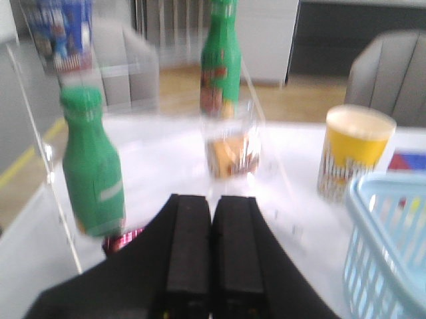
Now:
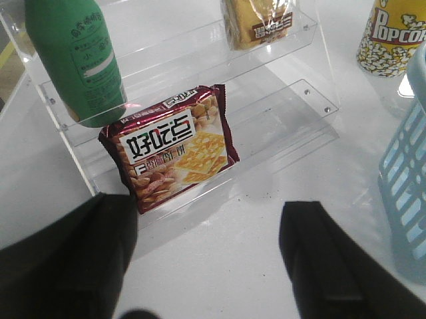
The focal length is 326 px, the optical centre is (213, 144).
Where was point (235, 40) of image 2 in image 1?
[215, 172]
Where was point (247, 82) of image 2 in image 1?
hidden
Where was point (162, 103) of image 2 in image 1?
hidden
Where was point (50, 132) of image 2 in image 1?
[50, 250]
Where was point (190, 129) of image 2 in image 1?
hidden
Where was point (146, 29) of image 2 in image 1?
[143, 163]
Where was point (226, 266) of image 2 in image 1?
out of view
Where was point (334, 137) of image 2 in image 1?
[302, 253]
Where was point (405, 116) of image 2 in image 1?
[350, 234]
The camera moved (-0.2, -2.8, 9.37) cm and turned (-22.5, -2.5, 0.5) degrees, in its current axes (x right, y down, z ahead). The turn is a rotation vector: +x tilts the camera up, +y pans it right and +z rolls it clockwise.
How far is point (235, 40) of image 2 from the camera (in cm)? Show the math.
Match in image 1: (215, 172)
Lens distortion: small
With the camera's turn undone = (215, 172) rotated by (22.5, 2.5, -0.5) degrees = (230, 40)
Disparity in x = 230 - 235 = -5 px, too small to triangulate
Estimated depth ≈ 40.8 cm
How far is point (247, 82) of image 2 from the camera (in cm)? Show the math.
Match in image 1: hidden, so can't triangulate
Estimated depth ≈ 55.3 cm
